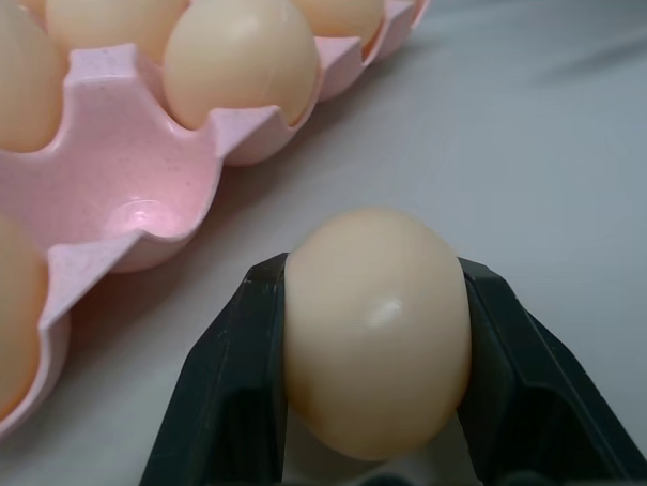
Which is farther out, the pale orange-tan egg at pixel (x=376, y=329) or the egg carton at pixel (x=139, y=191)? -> The egg carton, by depth.
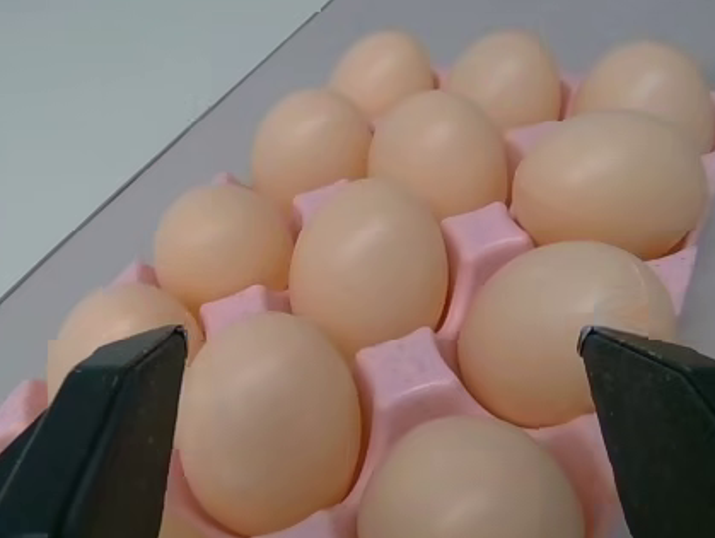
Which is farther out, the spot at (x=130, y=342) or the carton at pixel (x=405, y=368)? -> The carton at pixel (x=405, y=368), by depth.
